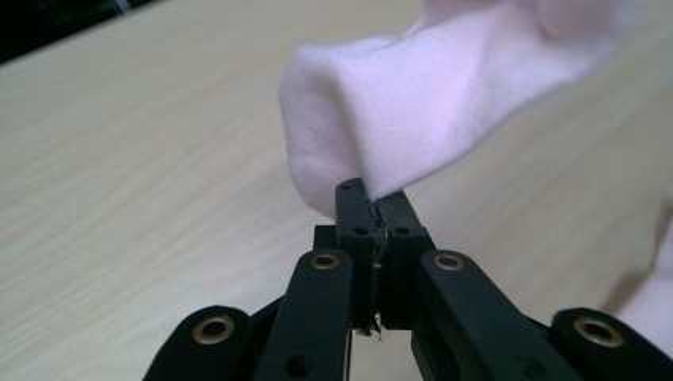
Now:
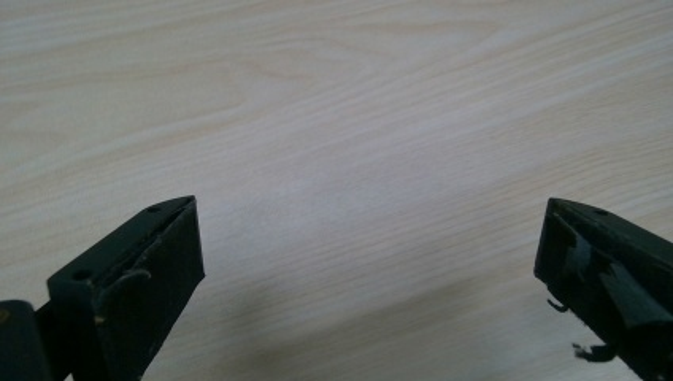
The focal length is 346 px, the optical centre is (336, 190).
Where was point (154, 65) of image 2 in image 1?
out of view
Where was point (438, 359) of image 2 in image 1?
out of view
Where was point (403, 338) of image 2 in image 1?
out of view
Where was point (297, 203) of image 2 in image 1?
out of view
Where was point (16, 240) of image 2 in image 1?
out of view
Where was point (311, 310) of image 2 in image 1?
out of view
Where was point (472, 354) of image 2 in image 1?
out of view
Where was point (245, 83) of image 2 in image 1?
out of view
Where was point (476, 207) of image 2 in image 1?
out of view
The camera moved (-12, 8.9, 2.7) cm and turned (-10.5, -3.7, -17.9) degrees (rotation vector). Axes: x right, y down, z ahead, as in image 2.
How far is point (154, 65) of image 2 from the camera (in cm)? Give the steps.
Same point in image 1: out of view, so can't triangulate
Depth by eye ≈ 15.9 cm
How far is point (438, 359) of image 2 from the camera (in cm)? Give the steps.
Same point in image 1: out of view, so can't triangulate
Depth by eye ≈ 10.9 cm
